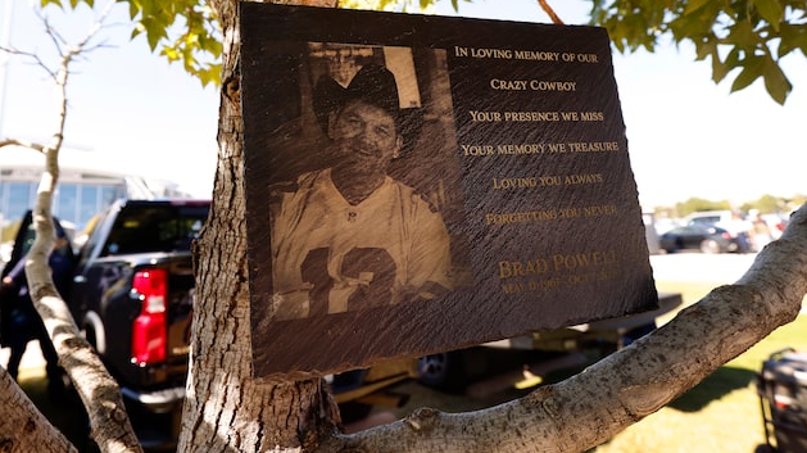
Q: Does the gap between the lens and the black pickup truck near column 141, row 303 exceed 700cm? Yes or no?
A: No.
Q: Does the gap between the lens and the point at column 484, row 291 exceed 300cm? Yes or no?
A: No.
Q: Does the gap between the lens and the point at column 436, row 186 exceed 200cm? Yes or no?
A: No.
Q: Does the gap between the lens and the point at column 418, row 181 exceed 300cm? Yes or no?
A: No.
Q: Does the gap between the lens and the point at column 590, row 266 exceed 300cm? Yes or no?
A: No.
